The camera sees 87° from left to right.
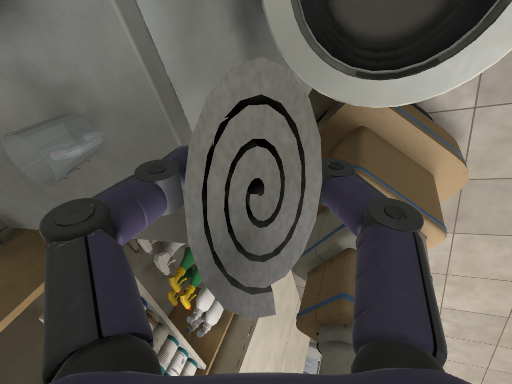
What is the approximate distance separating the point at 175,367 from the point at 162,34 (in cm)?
108.8

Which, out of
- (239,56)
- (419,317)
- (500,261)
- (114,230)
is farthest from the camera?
(500,261)

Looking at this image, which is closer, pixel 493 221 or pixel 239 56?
pixel 239 56

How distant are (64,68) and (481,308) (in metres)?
2.01

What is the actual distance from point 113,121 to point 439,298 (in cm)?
184.4

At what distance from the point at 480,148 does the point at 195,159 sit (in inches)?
50.15

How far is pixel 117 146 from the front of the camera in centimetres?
35.6

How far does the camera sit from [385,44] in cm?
52.2

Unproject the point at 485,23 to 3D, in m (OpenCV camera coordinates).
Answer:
(0.369, -0.271, 0.438)

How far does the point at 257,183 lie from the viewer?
0.266 feet

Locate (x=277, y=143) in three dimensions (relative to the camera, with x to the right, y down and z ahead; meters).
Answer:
(0.005, -0.012, 0.067)

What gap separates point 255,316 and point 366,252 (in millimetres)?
38

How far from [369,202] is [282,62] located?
0.61 metres

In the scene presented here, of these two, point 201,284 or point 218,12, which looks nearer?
point 218,12

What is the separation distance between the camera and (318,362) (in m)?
2.32

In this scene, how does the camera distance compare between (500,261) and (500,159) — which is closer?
(500,159)

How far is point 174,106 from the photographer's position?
308mm

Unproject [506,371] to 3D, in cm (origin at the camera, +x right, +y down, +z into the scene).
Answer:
(158.4, 113.5, 171.9)

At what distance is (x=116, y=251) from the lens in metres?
0.08

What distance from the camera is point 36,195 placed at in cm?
52.8

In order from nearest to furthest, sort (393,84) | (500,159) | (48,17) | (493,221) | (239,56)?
(48,17) < (393,84) < (239,56) < (500,159) < (493,221)

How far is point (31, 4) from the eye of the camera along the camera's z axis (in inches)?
10.68

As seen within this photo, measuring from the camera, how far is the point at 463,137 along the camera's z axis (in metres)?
1.00
